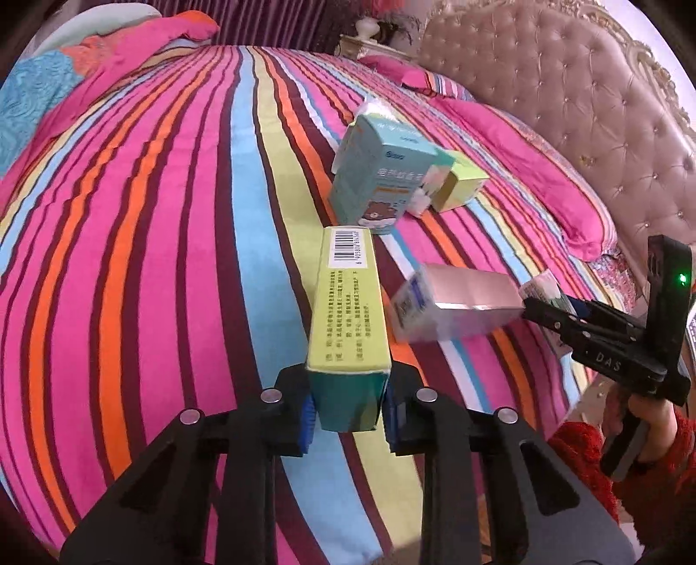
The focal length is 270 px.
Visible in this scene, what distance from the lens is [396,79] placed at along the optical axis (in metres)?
0.797

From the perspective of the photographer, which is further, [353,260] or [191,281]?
[191,281]

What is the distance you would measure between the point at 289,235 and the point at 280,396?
13.3cm

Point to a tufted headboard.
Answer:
(564, 108)

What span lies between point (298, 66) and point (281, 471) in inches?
35.16

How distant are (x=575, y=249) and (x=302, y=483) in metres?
0.591

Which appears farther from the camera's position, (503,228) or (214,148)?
(503,228)

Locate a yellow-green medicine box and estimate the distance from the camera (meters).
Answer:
(348, 304), 0.090 meters

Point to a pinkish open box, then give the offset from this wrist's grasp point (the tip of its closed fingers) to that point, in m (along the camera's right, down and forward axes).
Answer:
(457, 304), offset (0.056, -0.024, -0.001)

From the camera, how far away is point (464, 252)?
0.245 meters

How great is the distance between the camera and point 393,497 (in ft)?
0.360

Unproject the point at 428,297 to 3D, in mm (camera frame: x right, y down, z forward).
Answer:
(40, 7, 130)

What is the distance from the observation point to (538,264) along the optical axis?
29.8 cm

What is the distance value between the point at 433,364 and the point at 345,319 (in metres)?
0.102

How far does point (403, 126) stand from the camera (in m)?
0.167

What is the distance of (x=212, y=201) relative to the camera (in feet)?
0.605

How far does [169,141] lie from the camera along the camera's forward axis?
0.213 m

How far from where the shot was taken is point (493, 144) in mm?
601

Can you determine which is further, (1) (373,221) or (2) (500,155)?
(2) (500,155)

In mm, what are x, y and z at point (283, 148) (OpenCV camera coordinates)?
(-70, -146, 257)
